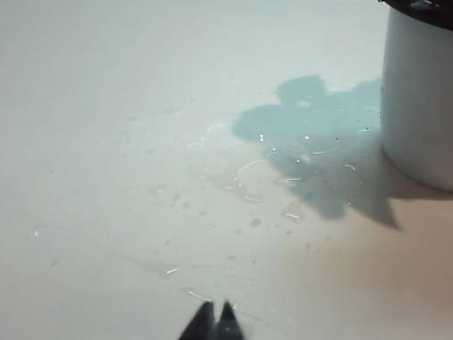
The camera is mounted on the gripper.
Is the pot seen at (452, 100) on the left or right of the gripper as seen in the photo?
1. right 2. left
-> 1
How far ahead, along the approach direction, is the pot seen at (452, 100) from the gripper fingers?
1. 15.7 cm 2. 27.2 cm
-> 1
